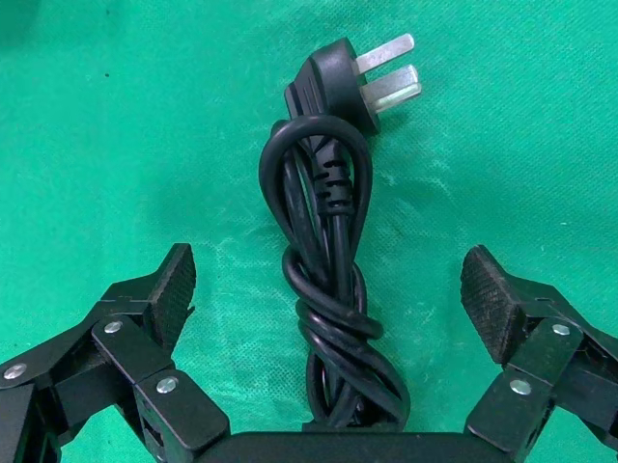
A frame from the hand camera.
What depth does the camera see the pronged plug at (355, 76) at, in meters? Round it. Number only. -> 0.14
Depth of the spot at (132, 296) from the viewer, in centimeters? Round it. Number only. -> 12
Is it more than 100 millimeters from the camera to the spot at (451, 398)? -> yes
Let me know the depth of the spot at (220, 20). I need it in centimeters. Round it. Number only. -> 18
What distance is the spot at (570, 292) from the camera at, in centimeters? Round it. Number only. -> 17
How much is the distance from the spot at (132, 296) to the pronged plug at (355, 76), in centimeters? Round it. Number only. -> 10
